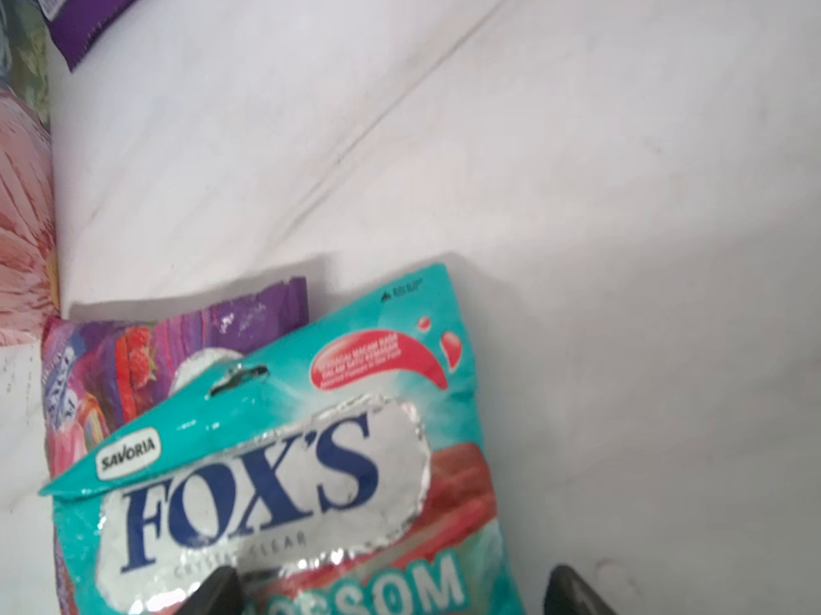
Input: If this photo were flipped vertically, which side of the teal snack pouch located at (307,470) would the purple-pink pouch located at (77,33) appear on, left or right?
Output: left
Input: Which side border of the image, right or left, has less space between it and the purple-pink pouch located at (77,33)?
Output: left
